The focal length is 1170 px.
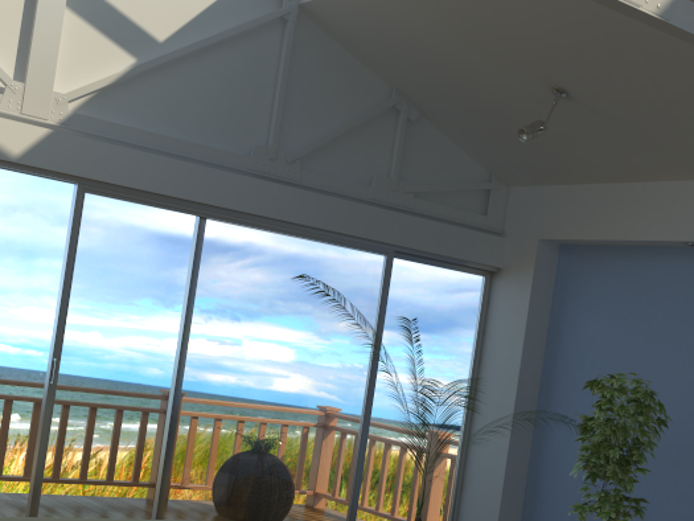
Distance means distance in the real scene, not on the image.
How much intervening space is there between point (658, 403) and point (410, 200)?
237cm

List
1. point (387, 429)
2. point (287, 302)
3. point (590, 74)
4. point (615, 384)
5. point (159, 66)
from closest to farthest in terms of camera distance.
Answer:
1. point (615, 384)
2. point (590, 74)
3. point (159, 66)
4. point (287, 302)
5. point (387, 429)

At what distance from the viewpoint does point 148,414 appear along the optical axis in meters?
6.47

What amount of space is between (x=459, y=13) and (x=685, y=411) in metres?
2.58

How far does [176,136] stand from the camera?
6.57m

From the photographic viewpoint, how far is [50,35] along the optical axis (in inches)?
241

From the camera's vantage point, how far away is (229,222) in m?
6.72

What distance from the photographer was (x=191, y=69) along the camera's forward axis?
260 inches

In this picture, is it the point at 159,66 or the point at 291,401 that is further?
the point at 291,401

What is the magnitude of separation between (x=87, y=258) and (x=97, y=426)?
891mm

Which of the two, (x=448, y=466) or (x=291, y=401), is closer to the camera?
(x=291, y=401)

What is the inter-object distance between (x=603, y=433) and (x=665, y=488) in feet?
4.50

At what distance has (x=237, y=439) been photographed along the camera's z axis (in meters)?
6.78

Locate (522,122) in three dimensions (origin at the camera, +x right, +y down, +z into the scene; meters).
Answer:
(1.04, -0.81, 6.94)

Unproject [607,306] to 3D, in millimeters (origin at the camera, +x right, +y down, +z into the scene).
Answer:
(1628, 283, 7236)

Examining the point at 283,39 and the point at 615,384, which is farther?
the point at 283,39

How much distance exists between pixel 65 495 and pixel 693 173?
12.6ft

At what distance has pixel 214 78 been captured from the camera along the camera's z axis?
22.0 ft

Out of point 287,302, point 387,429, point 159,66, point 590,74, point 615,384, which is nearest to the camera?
point 615,384

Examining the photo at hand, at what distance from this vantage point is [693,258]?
674 cm

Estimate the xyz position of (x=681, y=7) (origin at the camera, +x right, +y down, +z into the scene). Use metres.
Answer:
(0.84, -0.63, 2.93)

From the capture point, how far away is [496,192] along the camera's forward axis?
7.81 m

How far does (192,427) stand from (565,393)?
2399mm
